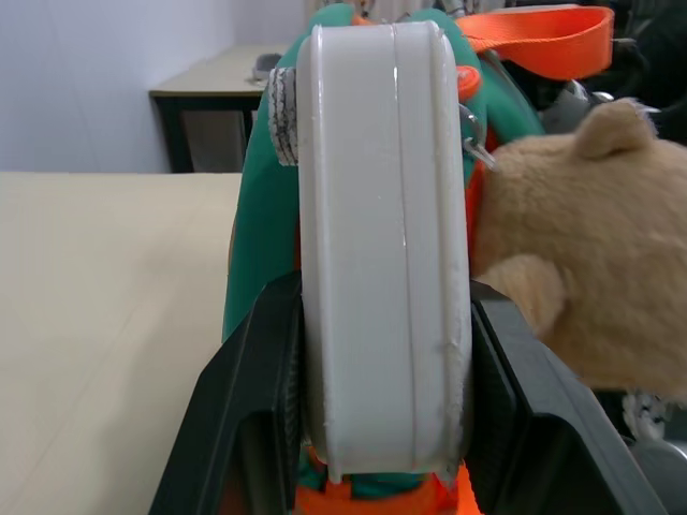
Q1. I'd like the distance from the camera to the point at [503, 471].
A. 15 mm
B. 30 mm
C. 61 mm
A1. C

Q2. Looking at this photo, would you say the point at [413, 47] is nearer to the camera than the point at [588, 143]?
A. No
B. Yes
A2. B

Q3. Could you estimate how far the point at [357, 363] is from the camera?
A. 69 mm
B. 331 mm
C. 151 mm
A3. A

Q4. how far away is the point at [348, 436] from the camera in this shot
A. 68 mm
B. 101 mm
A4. A

